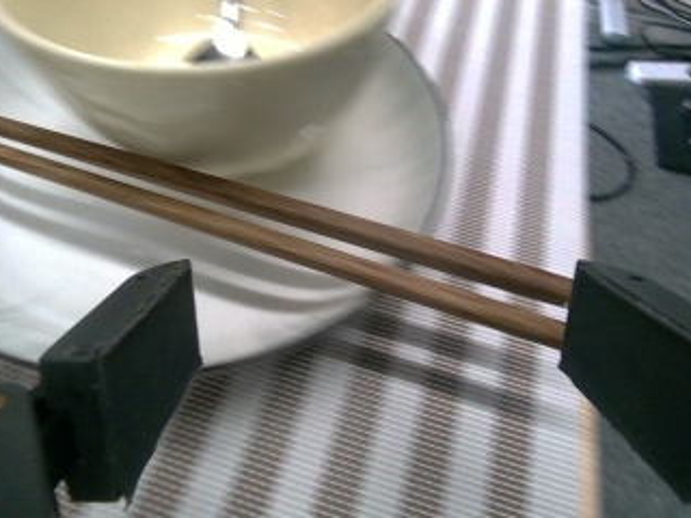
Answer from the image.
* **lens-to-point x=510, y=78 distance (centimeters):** 22.8
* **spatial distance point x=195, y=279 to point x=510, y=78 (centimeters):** 17.7
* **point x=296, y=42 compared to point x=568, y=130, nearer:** point x=296, y=42
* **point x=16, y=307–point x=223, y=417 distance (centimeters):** 6.7
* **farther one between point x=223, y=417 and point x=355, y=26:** point x=223, y=417
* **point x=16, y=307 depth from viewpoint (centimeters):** 13.2
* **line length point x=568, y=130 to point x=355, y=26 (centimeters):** 13.8
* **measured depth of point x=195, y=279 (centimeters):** 15.1
